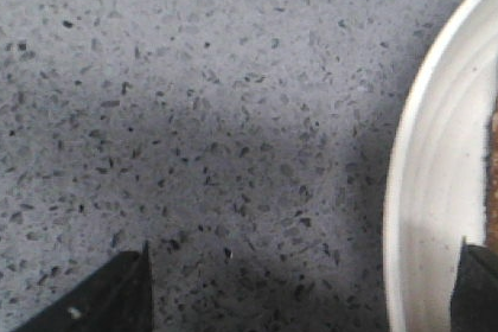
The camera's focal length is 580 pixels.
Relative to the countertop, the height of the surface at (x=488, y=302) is 2.3 inches.
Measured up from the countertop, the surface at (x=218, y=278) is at 0.0 inches.
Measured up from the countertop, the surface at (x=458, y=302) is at 1.8 inches.
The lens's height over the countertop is 5.7 inches.
